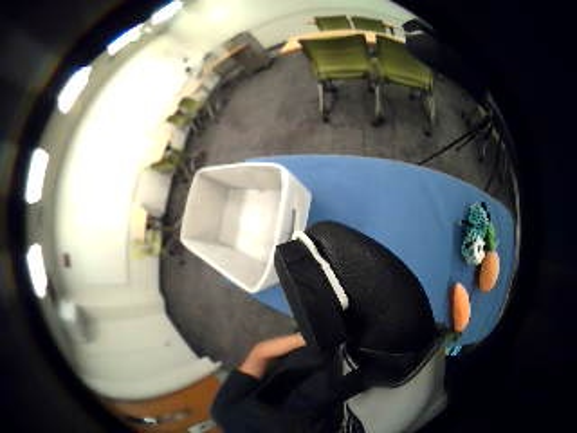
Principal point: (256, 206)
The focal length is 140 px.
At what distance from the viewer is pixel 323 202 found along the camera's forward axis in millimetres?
338

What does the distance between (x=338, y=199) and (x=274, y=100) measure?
182.8 centimetres

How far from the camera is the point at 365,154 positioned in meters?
0.872

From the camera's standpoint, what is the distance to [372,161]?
278mm

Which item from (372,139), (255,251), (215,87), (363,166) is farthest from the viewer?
(215,87)

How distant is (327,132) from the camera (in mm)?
1081

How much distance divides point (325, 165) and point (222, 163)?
65.02 inches

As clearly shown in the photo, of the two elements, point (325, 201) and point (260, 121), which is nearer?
point (325, 201)

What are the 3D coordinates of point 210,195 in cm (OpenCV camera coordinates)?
(-16.6, -4.2, 48.4)

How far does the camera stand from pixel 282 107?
142.6 cm

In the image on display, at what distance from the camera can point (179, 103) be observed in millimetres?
1759

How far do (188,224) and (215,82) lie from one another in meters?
3.666

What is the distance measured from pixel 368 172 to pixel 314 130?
1111 millimetres

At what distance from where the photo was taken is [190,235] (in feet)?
1.469

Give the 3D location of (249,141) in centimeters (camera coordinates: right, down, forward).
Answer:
(-8.1, -79.6, 159.2)

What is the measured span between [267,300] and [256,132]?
5.491ft

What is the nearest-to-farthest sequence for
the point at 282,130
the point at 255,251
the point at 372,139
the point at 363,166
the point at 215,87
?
the point at 363,166
the point at 255,251
the point at 372,139
the point at 282,130
the point at 215,87

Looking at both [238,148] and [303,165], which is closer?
[303,165]

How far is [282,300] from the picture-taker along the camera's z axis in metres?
0.348

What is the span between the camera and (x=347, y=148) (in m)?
0.963

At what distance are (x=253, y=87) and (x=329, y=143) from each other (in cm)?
178.2

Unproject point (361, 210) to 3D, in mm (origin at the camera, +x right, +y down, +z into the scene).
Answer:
(248, 7, 282)

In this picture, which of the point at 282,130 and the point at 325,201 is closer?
the point at 325,201
